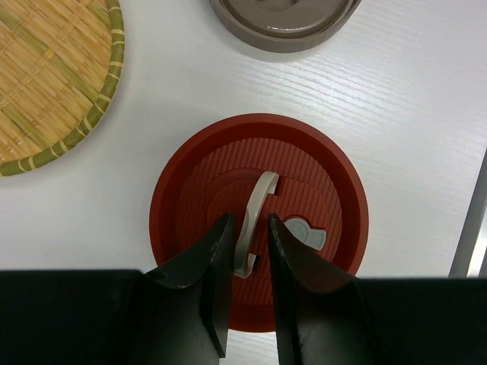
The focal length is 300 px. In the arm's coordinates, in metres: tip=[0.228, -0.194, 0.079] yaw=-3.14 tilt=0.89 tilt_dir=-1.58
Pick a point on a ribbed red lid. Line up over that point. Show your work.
Ribbed red lid: at (190, 198)
Where the gripper would land: (249, 221)
Gap right in the picture ≈ -0.032 m
Gap up in the picture ≈ 0.011 m
Picture right, in the arm's axes = (cos(yaw), sin(yaw)) = (cos(-3.14), sin(-3.14)) = (-1.000, -0.002)
Picture up, in the arm's axes = (-sin(yaw), cos(yaw)) = (0.002, -1.000)
Move = gap right × picture right + gap up × picture up = -0.032 × (-1.000, -0.002) + 0.011 × (0.002, -1.000) = (0.032, -0.011) m
Target = tip + move = (0.228, -0.194) + (0.032, -0.011) = (0.260, -0.205) m
Distance to move = √(0.032² + (-0.011)²) = 0.034 m
Lined up before moving (within 0.02 m)? 0.034 ≥ 0.02, so no
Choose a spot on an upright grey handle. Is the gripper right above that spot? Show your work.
Upright grey handle: at (259, 201)
Where the gripper would land: (249, 221)
Gap right in the picture ≈ 0.004 m
Gap up in the picture ≈ 0.009 m
Picture right, in the arm's axes = (cos(yaw), sin(yaw)) = (cos(-3.14), sin(-3.14)) = (-1.000, -0.002)
Picture up, in the arm's axes = (-sin(yaw), cos(yaw)) = (0.002, -1.000)
Move = gap right × picture right + gap up × picture up = 0.004 × (-1.000, -0.002) + 0.009 × (0.002, -1.000) = (-0.004, -0.009) m
Target = tip + move = (0.228, -0.194) + (-0.004, -0.009) = (0.224, -0.203) m
Distance to move = √((-0.004)² + (-0.009)²) = 0.010 m
Lined up (within 0.02 m)? 0.010 < 0.02, so yes
